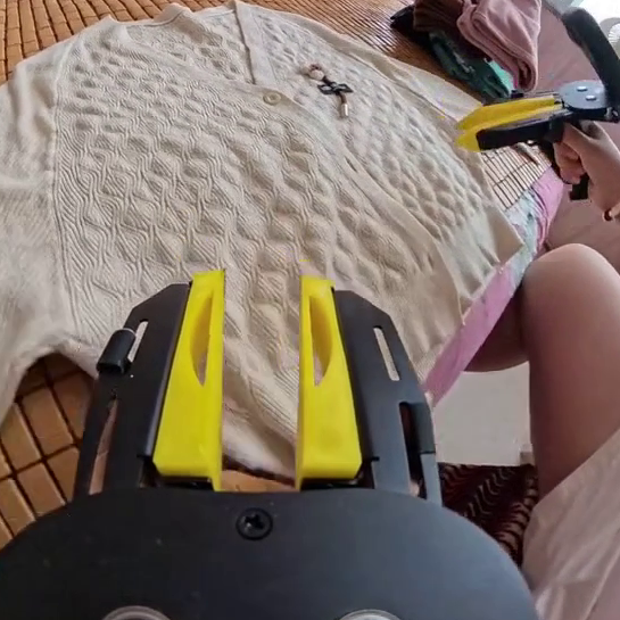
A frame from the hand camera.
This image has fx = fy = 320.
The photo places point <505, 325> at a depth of 51.2 centimeters.
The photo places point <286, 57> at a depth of 39.3 centimeters.
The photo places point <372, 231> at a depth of 29.9 centimeters.
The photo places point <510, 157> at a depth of 56.7 centimeters.
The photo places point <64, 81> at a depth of 22.7 centimeters.
